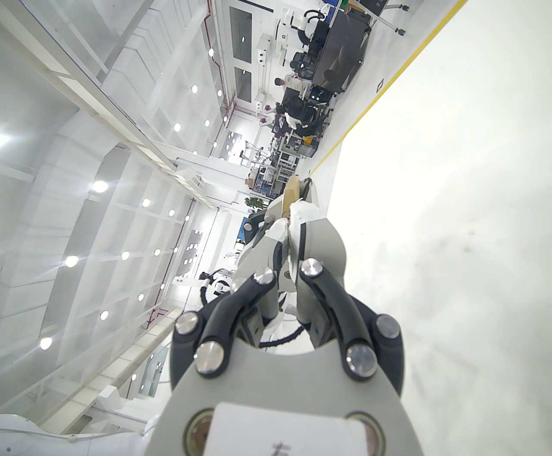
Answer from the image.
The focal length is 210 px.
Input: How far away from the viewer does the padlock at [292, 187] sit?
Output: 16.5 centimeters
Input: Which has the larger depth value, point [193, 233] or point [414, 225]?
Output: Point [193, 233]
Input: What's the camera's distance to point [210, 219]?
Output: 657.5 centimeters
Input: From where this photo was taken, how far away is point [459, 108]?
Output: 24.9 centimeters
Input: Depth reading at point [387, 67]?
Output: 219.3 centimeters
